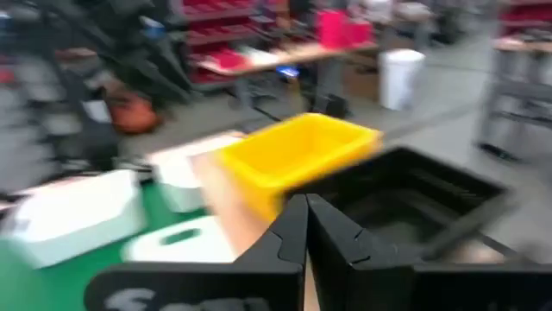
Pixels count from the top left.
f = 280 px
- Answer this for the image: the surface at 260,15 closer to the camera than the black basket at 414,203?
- no
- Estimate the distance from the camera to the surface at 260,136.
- 1.1 feet
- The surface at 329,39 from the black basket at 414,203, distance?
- 9.1 feet
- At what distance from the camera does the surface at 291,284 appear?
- 0.1 feet
